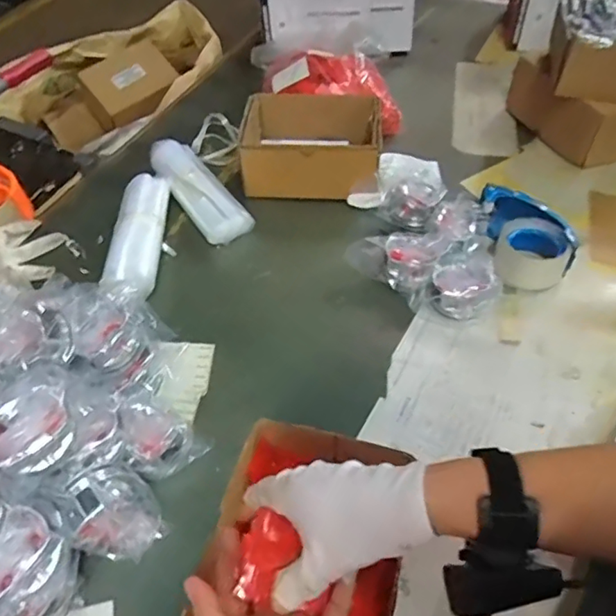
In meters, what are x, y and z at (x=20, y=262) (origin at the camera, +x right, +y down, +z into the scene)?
(-0.388, -0.061, 0.741)

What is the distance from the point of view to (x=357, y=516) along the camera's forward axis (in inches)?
14.02

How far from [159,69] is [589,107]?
3.170 feet

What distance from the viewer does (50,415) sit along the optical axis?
1.595 feet

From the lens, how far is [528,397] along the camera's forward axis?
1.988 ft

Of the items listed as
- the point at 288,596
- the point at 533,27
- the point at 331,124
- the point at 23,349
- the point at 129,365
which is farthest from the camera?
the point at 533,27

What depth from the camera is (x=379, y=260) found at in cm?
70.4

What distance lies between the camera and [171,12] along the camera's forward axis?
145.5cm

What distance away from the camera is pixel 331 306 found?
0.70 metres

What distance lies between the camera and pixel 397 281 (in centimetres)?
70.2

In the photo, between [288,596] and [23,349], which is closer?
[288,596]

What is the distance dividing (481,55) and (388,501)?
991 millimetres

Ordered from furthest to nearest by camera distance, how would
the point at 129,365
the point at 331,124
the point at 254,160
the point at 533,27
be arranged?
1. the point at 533,27
2. the point at 331,124
3. the point at 254,160
4. the point at 129,365

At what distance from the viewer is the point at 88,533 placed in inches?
19.58

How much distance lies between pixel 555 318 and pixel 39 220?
71.2 centimetres

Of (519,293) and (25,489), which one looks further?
(519,293)

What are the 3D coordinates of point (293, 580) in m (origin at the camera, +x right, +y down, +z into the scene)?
(-0.010, 0.182, 0.366)

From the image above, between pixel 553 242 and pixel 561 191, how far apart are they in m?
0.18

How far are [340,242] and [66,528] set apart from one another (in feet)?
1.55

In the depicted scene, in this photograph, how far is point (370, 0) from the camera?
97.7 centimetres

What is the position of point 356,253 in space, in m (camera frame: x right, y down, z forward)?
(0.063, -0.070, 0.705)

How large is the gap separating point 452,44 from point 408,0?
193 millimetres

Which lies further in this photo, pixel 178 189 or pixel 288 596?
pixel 178 189
